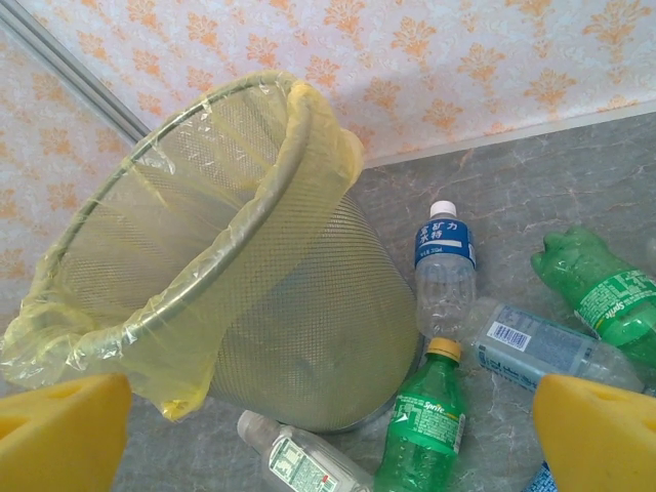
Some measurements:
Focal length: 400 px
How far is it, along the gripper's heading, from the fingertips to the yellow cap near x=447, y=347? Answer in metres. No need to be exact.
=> about 0.22 m
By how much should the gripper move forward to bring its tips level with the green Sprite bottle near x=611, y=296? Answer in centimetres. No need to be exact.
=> about 19 cm
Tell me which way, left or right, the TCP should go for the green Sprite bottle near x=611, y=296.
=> right
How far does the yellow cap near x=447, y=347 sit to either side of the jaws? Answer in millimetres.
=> right 107 mm
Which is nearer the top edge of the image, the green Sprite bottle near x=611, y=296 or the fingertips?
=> the green Sprite bottle near x=611, y=296
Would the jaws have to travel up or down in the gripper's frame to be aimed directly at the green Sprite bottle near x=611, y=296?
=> down
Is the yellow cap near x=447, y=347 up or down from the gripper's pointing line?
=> down
